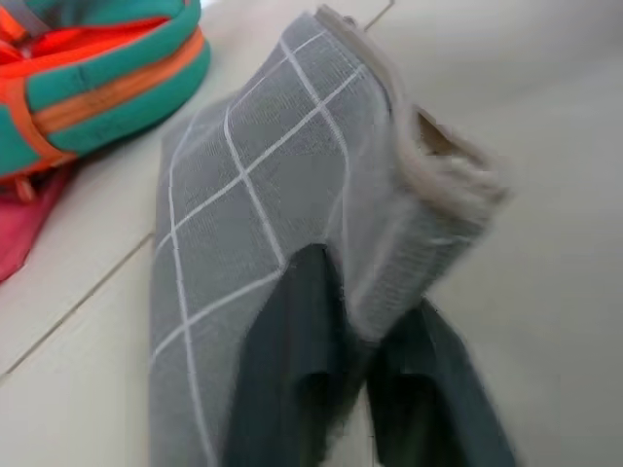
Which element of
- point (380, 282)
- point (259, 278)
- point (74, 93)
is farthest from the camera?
point (74, 93)

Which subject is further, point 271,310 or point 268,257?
point 268,257

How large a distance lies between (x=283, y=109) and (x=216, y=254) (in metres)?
0.053

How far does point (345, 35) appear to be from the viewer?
0.420 ft

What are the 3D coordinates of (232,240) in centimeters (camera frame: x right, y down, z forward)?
(-2.4, 0.2, 11.9)

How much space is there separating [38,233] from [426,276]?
0.329m

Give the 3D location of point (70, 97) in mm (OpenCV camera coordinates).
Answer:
(-166, -95, 263)

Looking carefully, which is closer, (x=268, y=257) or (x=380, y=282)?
(x=380, y=282)

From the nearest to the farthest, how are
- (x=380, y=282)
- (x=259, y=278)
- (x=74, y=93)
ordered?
(x=380, y=282) < (x=259, y=278) < (x=74, y=93)

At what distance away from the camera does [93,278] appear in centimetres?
21.3

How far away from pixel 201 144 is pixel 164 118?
17.4 cm

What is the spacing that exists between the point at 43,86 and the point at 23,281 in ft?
0.438

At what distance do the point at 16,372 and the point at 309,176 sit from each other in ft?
0.669

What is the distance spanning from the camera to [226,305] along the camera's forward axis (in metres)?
0.110

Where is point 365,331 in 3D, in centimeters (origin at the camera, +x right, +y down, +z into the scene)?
(0.9, 1.5, 6.1)

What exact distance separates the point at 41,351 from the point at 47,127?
159mm

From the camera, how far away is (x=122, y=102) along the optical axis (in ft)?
0.919

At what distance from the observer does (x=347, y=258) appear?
2.54 inches

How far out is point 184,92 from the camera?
0.990 feet

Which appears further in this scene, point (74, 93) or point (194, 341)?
point (74, 93)

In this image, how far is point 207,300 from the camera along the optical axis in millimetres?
114

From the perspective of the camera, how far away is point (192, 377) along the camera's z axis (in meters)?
0.105

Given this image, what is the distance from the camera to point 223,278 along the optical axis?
0.114 metres
